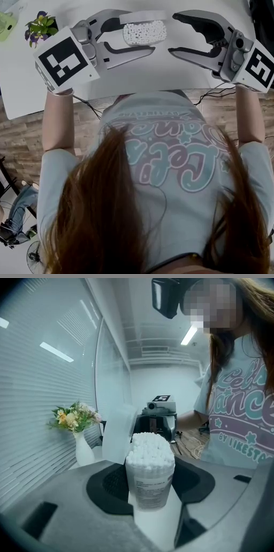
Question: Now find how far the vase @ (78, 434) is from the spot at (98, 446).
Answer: Looks like 0.33 m.

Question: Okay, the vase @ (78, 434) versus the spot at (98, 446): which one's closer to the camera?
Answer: The vase @ (78, 434) is closer to the camera.

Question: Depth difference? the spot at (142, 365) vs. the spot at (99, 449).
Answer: The spot at (142, 365) is 2.21 m farther back.

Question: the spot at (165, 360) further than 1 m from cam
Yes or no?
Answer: Yes

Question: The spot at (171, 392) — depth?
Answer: 2.80 m, roughly.

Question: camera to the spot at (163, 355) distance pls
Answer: 2.31 m, roughly.

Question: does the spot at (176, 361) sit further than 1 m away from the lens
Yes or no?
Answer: Yes

